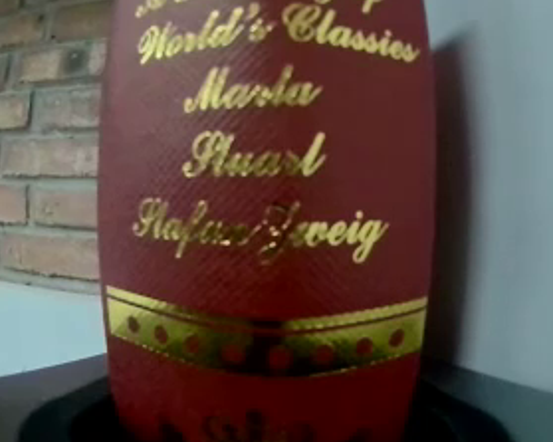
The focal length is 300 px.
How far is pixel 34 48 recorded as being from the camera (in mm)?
280

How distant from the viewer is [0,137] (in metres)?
0.29

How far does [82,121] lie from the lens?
0.968 ft

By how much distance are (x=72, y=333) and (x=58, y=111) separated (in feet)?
0.83

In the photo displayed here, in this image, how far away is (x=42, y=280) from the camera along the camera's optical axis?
311 millimetres

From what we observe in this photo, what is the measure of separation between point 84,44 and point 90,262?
0.26 metres

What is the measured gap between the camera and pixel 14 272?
0.31 m

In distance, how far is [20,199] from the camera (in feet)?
0.98

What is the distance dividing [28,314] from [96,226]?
4.82 inches

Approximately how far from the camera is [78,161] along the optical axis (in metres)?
0.30

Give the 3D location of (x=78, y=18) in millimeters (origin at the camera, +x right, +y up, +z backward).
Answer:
(-242, 247, -280)

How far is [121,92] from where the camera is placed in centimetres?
6.0

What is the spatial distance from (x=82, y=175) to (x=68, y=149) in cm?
3.6

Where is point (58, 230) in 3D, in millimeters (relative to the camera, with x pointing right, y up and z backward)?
(-257, -14, -306)

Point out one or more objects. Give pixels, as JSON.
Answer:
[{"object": "red book", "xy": [272, 161]}]
